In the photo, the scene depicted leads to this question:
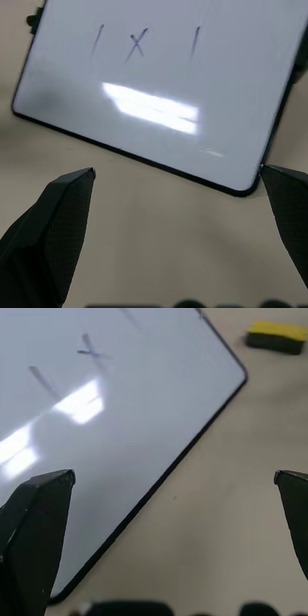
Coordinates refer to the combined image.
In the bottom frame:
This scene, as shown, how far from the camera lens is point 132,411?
0.233 metres

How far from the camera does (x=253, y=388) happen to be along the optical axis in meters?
0.300

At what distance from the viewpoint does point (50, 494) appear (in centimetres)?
8.1

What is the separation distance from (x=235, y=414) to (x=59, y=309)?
170 mm

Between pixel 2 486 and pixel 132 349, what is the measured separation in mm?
147

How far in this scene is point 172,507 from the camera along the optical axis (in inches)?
8.44

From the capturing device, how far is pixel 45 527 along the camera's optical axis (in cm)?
7.6

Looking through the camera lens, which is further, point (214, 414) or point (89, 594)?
point (214, 414)

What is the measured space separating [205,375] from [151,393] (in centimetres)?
6.6

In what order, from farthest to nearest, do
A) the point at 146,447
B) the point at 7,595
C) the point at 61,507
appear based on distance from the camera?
the point at 146,447
the point at 61,507
the point at 7,595

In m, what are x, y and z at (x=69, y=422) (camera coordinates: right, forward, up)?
(-0.057, 0.206, 0.027)

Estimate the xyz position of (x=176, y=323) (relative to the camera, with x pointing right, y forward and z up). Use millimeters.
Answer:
(21, 283, 130)

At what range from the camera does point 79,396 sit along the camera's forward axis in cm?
21.5

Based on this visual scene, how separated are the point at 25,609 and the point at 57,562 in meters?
0.021

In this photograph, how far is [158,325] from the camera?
0.887ft

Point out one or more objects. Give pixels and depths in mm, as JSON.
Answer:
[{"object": "eraser", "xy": [278, 335], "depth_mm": 334}, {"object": "drawings", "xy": [88, 350], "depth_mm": 228}]

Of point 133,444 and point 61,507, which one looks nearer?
point 61,507

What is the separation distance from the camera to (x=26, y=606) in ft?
0.215
